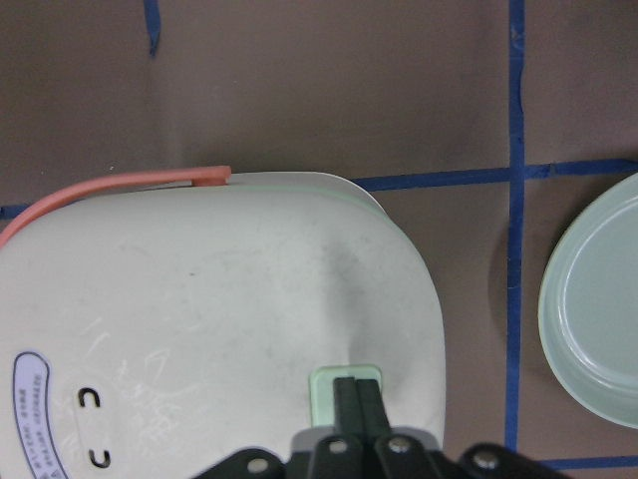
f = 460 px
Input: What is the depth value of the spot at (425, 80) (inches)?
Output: ~12.4 in
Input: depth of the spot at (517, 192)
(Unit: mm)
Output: ~328 mm
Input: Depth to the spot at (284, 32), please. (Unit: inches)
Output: ~12.3 in
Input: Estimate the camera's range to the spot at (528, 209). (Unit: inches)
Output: ~13.0 in
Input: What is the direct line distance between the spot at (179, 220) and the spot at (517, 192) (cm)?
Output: ~25.3 cm
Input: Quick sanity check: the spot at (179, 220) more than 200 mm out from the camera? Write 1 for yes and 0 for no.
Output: 0
